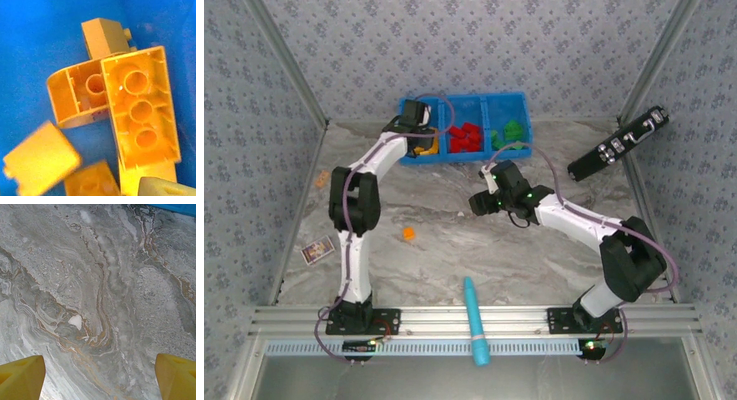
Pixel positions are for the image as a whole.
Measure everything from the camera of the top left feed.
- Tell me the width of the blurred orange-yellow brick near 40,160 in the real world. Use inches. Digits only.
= 1.6
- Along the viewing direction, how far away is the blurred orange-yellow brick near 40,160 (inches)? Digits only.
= 6.6
